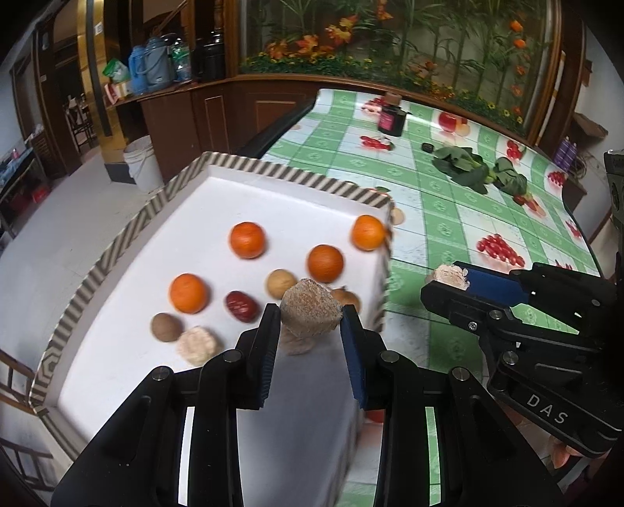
Query: Camera distance of the red date (millimeters)? Digits only.
Result: 163
Query: Could you check which is nearer to the camera, pixel (x=318, y=135) or pixel (x=144, y=173)?
Result: pixel (x=318, y=135)
Query: Report the depth value at pixel (x=481, y=402). Report lengths in millimeters. Digits only.
Result: 48
Query: how far is the white tray at (x=296, y=181) from pixel (x=257, y=237) in real life
Report lengths in millimeters. Digits only.
Result: 90
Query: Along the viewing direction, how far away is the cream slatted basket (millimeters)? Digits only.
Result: Not visible.
